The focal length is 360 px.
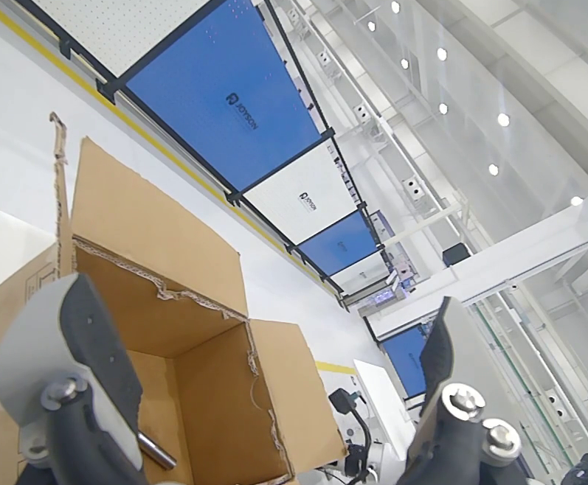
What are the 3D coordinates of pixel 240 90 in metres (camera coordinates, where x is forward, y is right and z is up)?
(2.569, -0.376, 1.065)

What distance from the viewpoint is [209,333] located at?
519mm

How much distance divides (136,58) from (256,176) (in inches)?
55.33

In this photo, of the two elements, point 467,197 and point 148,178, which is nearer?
point 148,178

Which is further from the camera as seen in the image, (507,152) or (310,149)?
(507,152)

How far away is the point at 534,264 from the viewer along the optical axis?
21.390 feet

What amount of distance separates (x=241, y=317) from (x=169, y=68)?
2229 millimetres

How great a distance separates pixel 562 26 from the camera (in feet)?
22.622

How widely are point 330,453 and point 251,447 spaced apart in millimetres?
127

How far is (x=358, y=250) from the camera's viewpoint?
5.213 meters

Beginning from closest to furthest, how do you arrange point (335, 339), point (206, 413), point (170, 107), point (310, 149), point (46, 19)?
point (206, 413)
point (46, 19)
point (170, 107)
point (310, 149)
point (335, 339)

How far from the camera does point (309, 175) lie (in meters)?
3.555

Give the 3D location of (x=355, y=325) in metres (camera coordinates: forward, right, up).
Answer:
(6.239, 1.094, -1.480)

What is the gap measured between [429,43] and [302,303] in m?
8.067

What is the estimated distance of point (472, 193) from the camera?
8550 mm

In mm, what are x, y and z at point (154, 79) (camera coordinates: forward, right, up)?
(2277, -886, 1037)

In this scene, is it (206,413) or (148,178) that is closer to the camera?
(206,413)

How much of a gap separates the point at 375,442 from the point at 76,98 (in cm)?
216.1

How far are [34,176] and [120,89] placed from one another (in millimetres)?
1169

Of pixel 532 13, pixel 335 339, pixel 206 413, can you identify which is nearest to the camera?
pixel 206 413

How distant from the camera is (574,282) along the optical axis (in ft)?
25.571

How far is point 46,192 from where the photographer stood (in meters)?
1.318

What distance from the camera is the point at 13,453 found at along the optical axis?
213 millimetres
